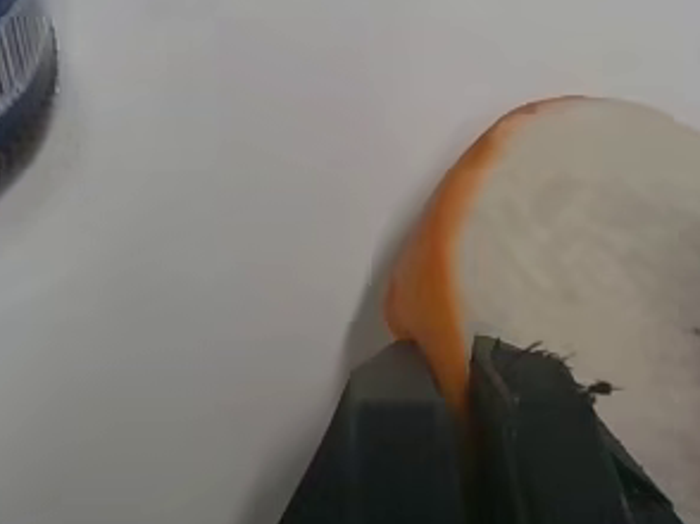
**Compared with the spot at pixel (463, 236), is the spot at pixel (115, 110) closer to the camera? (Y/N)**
N

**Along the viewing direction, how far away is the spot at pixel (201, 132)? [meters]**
It's 0.142 m away.

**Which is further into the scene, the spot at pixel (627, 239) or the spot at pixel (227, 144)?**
The spot at pixel (227, 144) sits farther back.

